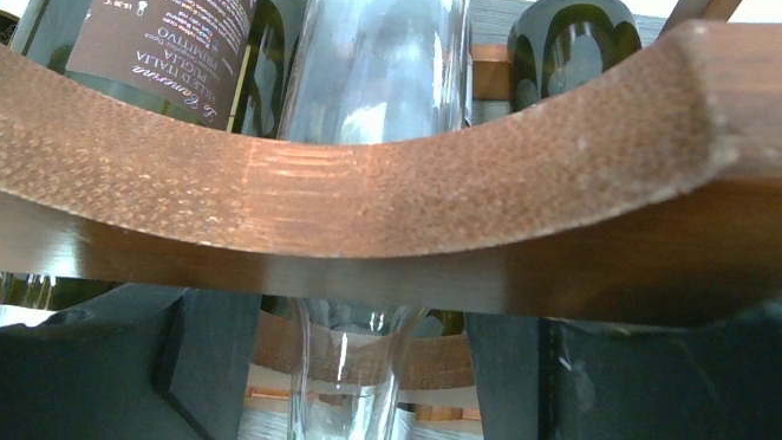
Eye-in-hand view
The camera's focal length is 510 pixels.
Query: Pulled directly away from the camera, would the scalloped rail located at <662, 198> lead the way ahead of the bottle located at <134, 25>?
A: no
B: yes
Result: A
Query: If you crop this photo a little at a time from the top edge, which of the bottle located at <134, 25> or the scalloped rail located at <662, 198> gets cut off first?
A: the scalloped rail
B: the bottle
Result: B
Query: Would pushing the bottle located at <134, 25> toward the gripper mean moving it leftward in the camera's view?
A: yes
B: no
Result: B
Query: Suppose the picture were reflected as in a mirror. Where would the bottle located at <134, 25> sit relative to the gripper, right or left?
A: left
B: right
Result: B
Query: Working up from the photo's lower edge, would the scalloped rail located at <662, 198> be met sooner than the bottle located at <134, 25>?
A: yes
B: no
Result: A
